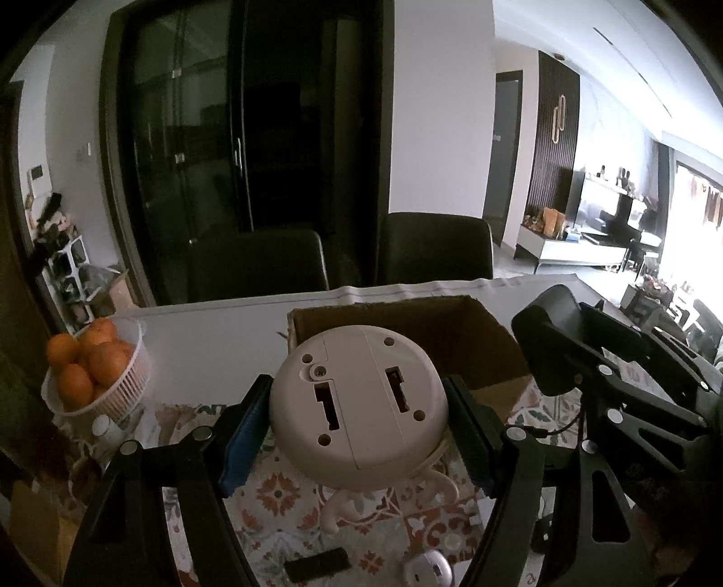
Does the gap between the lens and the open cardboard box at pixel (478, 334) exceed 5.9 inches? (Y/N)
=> Y
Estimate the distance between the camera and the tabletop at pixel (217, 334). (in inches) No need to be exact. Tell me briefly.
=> Maybe 20 inches.
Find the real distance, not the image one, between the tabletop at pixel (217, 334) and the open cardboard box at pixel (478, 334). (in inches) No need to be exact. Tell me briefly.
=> roughly 18 inches
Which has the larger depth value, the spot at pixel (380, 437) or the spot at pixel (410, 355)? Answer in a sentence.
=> The spot at pixel (410, 355) is more distant.
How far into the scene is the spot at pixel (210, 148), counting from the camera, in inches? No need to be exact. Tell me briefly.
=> Roughly 43 inches from the viewpoint.
